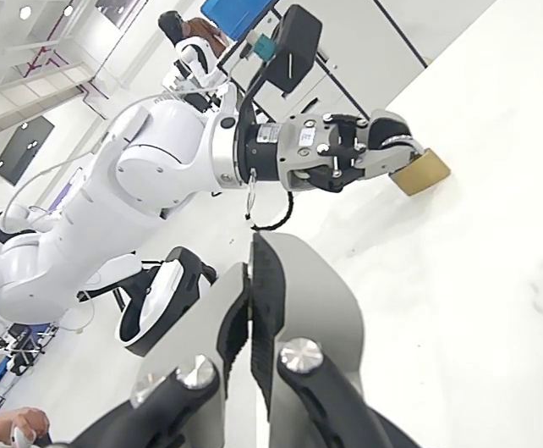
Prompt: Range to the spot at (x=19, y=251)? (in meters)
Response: Around 0.472 m.

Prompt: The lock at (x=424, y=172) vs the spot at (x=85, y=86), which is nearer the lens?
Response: The lock at (x=424, y=172) sits closer.

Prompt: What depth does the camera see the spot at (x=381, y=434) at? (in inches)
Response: Roughly 2.8 in from the viewpoint.

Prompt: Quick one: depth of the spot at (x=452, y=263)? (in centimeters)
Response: Looks like 30.6 cm.

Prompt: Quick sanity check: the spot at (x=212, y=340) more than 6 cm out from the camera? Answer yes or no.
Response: Yes

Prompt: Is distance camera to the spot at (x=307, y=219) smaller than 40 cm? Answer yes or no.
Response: No

